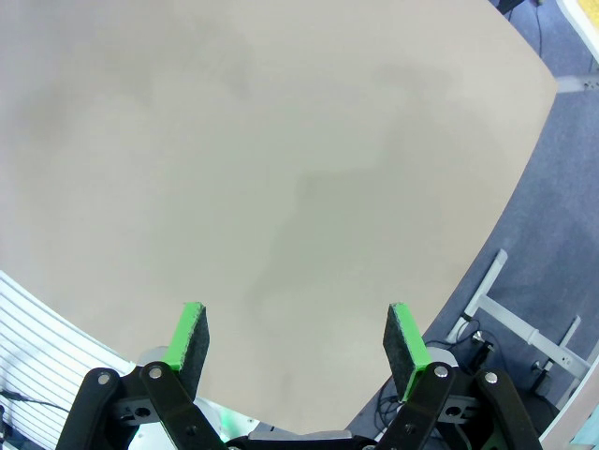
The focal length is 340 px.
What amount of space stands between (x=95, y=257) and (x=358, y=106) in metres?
0.304

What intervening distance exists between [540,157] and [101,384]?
1780 millimetres

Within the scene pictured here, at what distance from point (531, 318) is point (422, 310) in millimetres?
1630

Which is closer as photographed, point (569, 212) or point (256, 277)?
point (256, 277)

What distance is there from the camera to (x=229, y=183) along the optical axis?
1.012ft

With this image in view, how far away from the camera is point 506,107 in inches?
13.20

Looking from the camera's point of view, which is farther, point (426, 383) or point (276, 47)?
point (276, 47)

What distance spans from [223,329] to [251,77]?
25.2 centimetres

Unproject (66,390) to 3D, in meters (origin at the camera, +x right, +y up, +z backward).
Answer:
(-0.434, -0.294, -0.475)

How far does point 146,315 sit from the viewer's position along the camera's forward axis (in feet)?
1.061

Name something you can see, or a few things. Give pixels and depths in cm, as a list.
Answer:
- bare table (280, 169): 31.3 cm

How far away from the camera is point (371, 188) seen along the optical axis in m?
0.330

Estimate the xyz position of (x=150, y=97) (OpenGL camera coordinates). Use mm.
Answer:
(-141, 126, -280)

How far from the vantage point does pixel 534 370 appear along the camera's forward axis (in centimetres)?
159.8

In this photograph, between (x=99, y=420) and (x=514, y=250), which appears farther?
(x=514, y=250)

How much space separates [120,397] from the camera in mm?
83

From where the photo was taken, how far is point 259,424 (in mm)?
389

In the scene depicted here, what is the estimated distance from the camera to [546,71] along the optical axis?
336 mm
